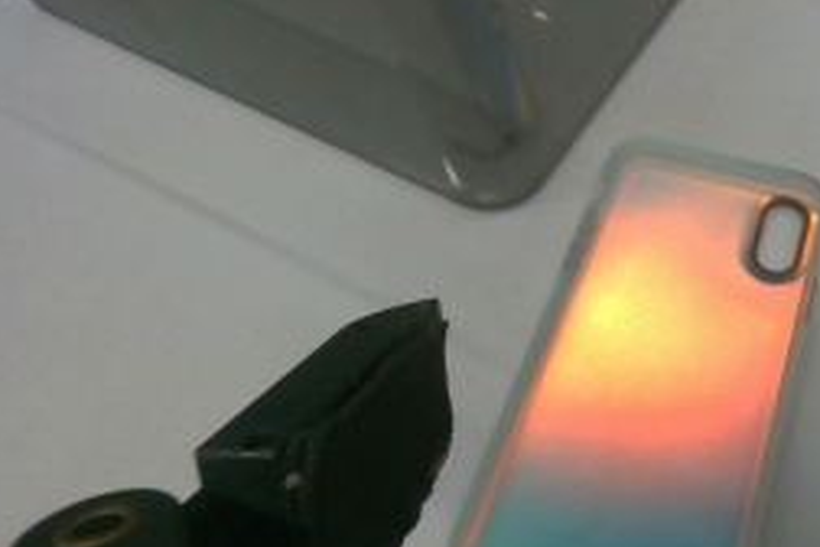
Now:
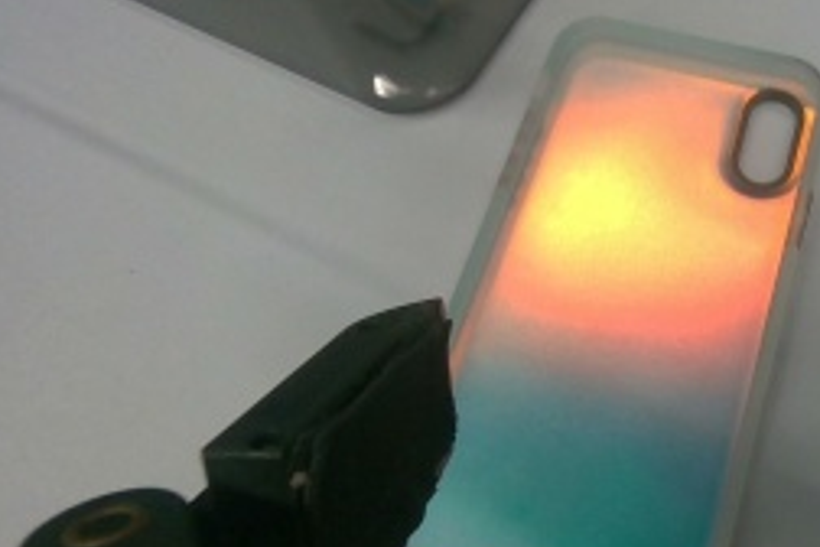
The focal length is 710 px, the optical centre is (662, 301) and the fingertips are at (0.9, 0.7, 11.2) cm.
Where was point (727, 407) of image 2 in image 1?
[748, 454]
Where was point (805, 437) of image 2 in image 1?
[814, 501]
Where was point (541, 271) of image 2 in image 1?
[594, 341]
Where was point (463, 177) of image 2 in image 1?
[532, 262]
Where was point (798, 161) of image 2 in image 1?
[805, 254]
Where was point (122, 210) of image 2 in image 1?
[251, 282]
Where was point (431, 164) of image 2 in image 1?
[506, 251]
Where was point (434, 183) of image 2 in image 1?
[508, 267]
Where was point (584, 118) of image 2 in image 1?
[630, 217]
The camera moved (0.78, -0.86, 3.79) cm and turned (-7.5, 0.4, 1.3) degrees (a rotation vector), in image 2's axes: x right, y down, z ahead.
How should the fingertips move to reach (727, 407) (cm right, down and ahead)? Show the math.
Same point in image 1: (748, 454)
Lens distortion: small
Corrected for the turn = (748, 454) rotated by (7.5, -0.4, -1.3) degrees = (744, 357)
Disparity in y = 357 - 407 = -50 px
Pixels from centre = 357 - 301 = 56 px
Depth = (focal length * move down - pixels from centre * move ahead) / disparity = (710 * (-0.86) - 56 * 3.79) / (-50) = (-610.6 - 212.24) / (-50) = -822.84 / (-50) = 16.5 cm
Right of the camera = (x - centre x) * depth / focal length = (727 - 662) * 16.5 / 710 = 1.5 cm
Down from the camera = (y - centre y) * depth / focal length = (407 - 301) * 16.5 / 710 = 2.5 cm
Offset = (right, down, depth) - fingertips = (1.5, 2.5, 16.5) - (0.9, 0.7, 11.2) = (0.6, 1.8, 5.3) cm
Is that point where the fingertips would close? no
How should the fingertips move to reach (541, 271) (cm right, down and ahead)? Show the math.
Same point in image 1: (594, 341)
Lens distortion: small
Corrected for the turn = (594, 341) rotated by (7.5, -0.4, -1.3) degrees = (589, 250)
Disparity in x = 589 - 541 = 48 px
Pixels from centre = 589 - 662 = -73 px
Depth = (focal length * move right - pixels from centre * move ahead) / disparity = (710 * 0.78 - (-73) * 3.79) / 48 = (553.8 - (-276.67)) / 48 = 830.47 / 48 = 17.3 cm
Right of the camera = (x - centre x) * depth / focal length = (541 - 662) * 17.3 / 710 = -2.9 cm
Down from the camera = (y - centre y) * depth / focal length = (271 - 301) * 17.3 / 710 = -0.7 cm
Offset = (right, down, depth) - fingertips = (-2.9, -0.7, 17.3) - (0.9, 0.7, 11.2) = (-3.8, -1.4, 6.1) cm
Is that point where the fingertips would close? no
